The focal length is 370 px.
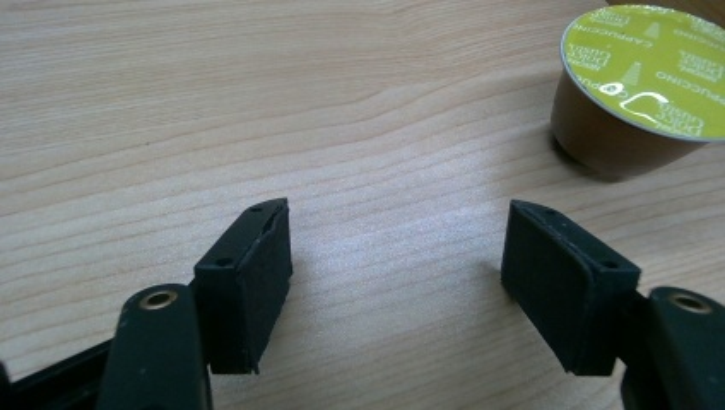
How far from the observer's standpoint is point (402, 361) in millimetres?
95

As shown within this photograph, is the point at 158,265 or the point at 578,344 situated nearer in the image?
the point at 578,344

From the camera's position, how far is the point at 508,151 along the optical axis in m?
0.130

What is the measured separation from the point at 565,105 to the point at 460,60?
5.8 cm

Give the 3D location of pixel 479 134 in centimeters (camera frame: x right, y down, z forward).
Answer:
(4.3, -2.6, 13.4)

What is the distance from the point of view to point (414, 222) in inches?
4.55

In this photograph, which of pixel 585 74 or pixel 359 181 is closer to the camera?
pixel 585 74

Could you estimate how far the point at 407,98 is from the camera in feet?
0.468

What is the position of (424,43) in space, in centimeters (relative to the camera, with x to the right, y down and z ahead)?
(2.8, -6.9, 15.9)

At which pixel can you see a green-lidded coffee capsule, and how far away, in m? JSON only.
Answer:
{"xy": [643, 81], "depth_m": 0.096}

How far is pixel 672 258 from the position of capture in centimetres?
11.0

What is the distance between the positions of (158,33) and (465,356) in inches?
6.96

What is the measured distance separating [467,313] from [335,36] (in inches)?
4.94

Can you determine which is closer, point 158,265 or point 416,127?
point 158,265

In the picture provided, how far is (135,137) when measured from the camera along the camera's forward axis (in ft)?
0.434

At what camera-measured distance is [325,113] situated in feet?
0.454

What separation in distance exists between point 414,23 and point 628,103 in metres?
0.102

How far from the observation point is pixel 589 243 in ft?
0.216
